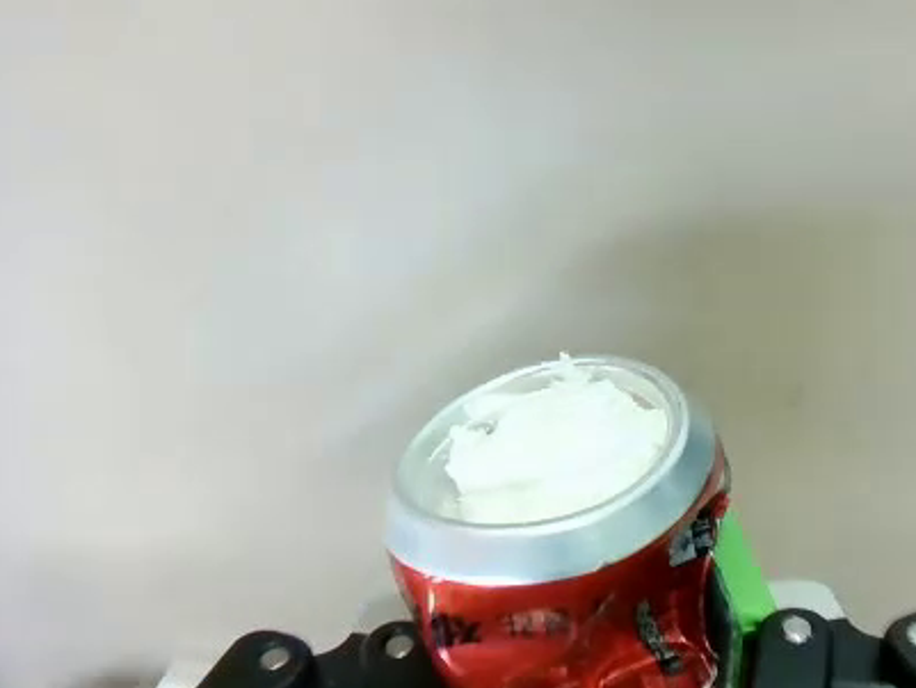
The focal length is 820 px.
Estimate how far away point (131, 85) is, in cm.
22.9
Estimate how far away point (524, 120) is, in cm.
22.7
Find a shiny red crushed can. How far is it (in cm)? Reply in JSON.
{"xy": [560, 620], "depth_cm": 10.3}
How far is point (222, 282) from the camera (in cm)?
24.3
